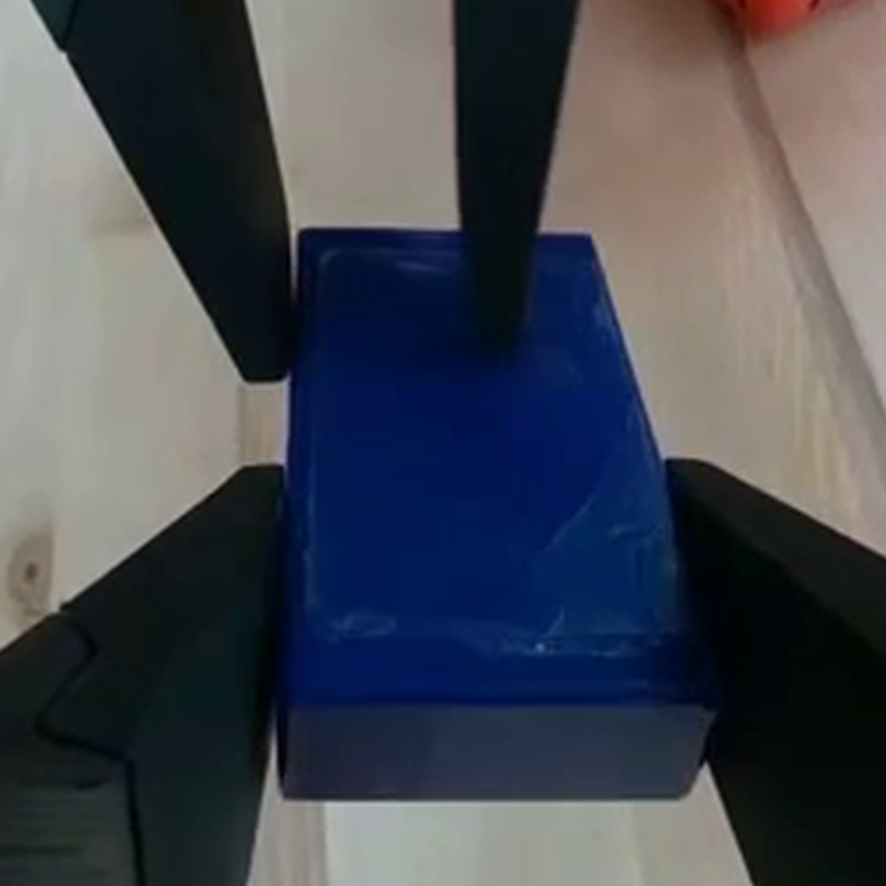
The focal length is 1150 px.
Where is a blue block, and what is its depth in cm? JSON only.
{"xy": [492, 656], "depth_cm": 8.7}
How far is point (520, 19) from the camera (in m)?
0.09
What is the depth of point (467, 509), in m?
0.10
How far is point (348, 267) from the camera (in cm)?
12.1
